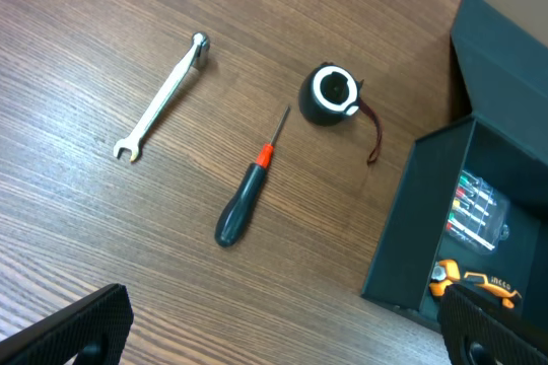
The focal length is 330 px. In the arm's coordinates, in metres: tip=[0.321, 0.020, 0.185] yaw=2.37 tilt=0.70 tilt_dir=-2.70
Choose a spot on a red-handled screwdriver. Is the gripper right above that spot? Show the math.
Red-handled screwdriver: pixel (238, 211)
Spot straight below the gripper: (220, 264)
Gap right in the image ≈ 0.012 m
Gap up in the image ≈ 0.045 m
Image right, in the arm's axes = (cos(yaw), sin(yaw)) = (cos(2.37), sin(2.37)) = (-0.717, 0.697)
Image up, in the arm's axes = (-sin(yaw), cos(yaw)) = (-0.697, -0.717)
Move = gap right × image right + gap up × image up = 0.012 × (-0.717, 0.697) + 0.045 × (-0.697, -0.717) = (-0.040, -0.024) m
New position = tip + move = (0.321, 0.020) + (-0.040, -0.024) = (0.281, -0.004) m
Length of the move = √((-0.040)² + (-0.024)²) = 0.047 m
Lined up (within 0.02 m)? 0.047 ≥ 0.02, so no
